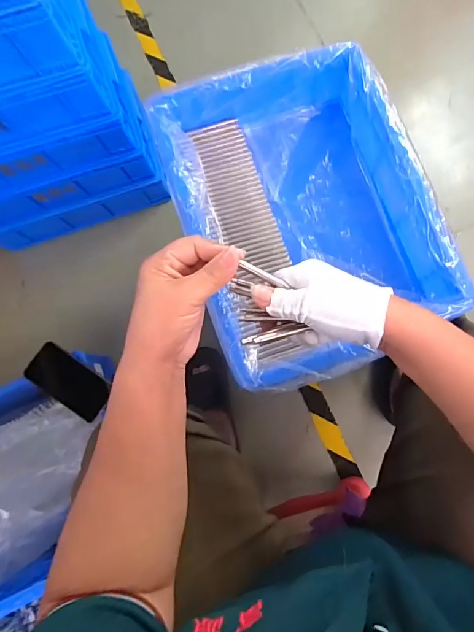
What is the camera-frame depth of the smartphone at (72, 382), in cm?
71.4
